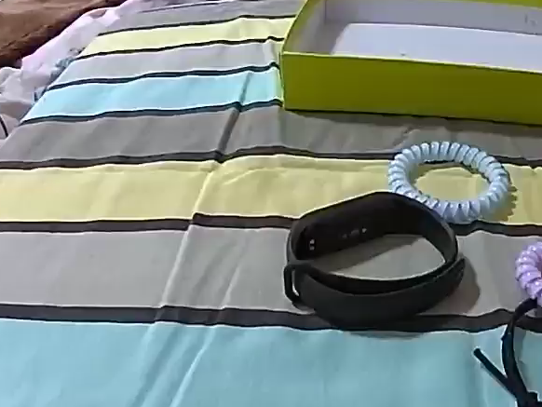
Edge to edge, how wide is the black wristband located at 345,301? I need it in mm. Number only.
68

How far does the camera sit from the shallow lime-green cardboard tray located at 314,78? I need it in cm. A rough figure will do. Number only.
29

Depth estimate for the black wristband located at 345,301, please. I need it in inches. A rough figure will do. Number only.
7

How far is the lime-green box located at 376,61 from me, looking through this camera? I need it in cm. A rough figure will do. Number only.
28

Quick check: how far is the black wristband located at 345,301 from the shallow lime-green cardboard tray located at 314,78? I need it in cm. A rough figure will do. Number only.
15

